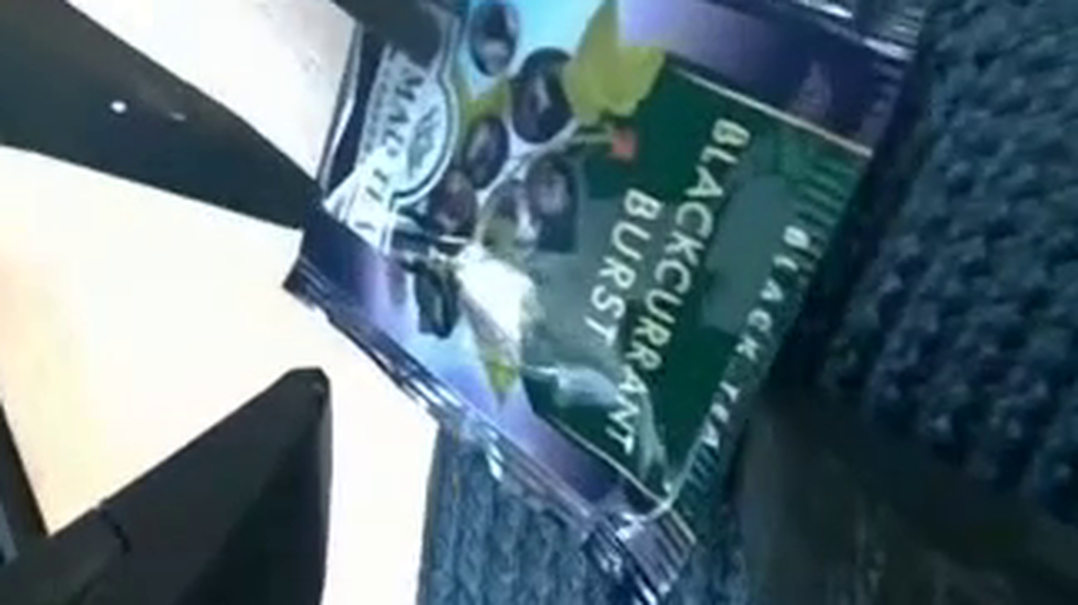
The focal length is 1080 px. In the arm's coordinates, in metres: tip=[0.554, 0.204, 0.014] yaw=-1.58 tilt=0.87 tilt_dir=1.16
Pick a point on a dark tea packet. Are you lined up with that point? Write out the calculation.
Dark tea packet: pixel (597, 174)
Where the gripper would land if lowered vertically: (595, 421)
Offset right in the picture ≈ 0.000 m
Offset up in the picture ≈ 0.026 m
Picture right, in the arm's axes = (cos(yaw), sin(yaw)) = (cos(-1.58), sin(-1.58)) = (-0.009, -1.000)
Picture up, in the arm's axes = (-sin(yaw), cos(yaw)) = (1.000, -0.009)
Move = offset right * picture right + offset up * picture up = 0.000 * (-0.009, -1.000) + 0.026 * (1.000, -0.009) = (0.026, 0.000) m
New position = tip + move = (0.554, 0.204) + (0.026, 0.000) = (0.580, 0.204) m
Length of the move = sqrt(0.026^2 + 0.000^2) = 0.026 m
Lined up (within 0.02 m)? 0.026 >= 0.02, so no
